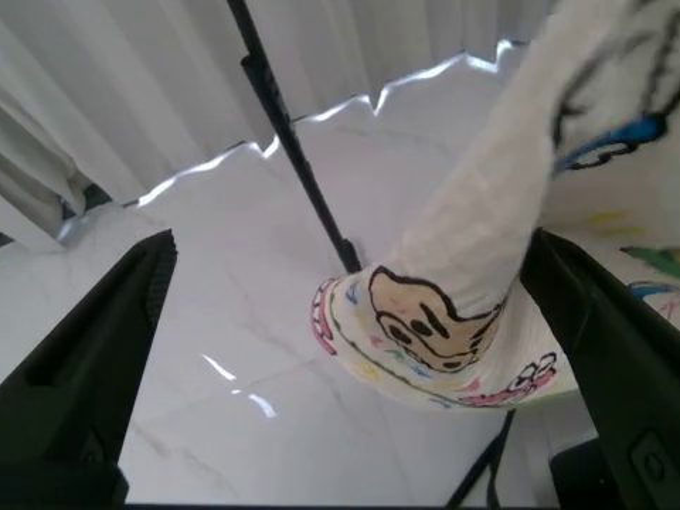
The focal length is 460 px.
Question: Can you tell if the point at (454, 84) is more than 0.7 m away from the camera? Yes or no?
Answer: Yes.

Question: Which is more close to camera, the point at (554, 442) or the point at (230, 172)? Use a full sentence.
Answer: Comparing how far the point at (554, 442) and the point at (230, 172) are from the camera, the nearer is the point at (554, 442).

Question: If you measured from the camera, would the point at (207, 398) or the point at (187, 289) be closer? Use a full sentence.
Answer: When the point at (207, 398) and the point at (187, 289) are compared by distance to the camera, the closer is the point at (207, 398).

Question: How far away does the point at (108, 233) sit from the point where this was shot in metres? Use a full sentence.
Answer: The range from the camera to the point at (108, 233) is 1.59 m.

Question: Measure the straight-line distance from the point at (190, 149) to the point at (230, 172). Give it in metres. Use a full sentence.
Answer: The distance from the point at (190, 149) to the point at (230, 172) is 0.16 m.

Question: Can you tell how far the point at (190, 149) is from the camera in metres? Tell me briefly.
Answer: The scene depth at the point at (190, 149) is 1.59 m.

Question: Tell me how far it is between the point at (554, 442) and the point at (207, 398). Give it in metres. Use a full sentence.
Answer: The direct distance between the point at (554, 442) and the point at (207, 398) works out to 0.82 m.

